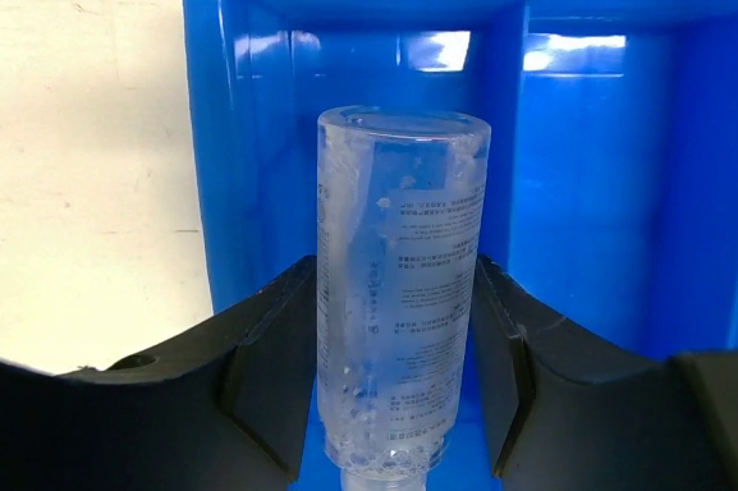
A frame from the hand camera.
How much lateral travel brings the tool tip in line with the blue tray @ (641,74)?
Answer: Right 10.2cm
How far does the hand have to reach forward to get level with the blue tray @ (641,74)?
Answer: 9.3cm
